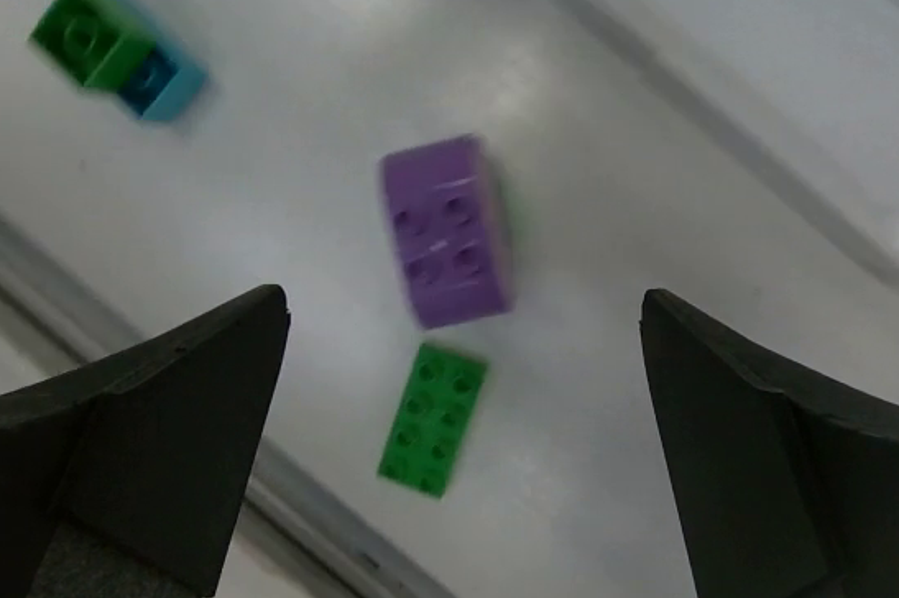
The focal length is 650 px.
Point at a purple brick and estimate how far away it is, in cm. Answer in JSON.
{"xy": [441, 196], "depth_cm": 20.4}
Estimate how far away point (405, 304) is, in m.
0.288
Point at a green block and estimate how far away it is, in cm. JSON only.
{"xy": [444, 385], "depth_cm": 28.0}
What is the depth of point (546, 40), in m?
0.270
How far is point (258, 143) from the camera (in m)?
0.289
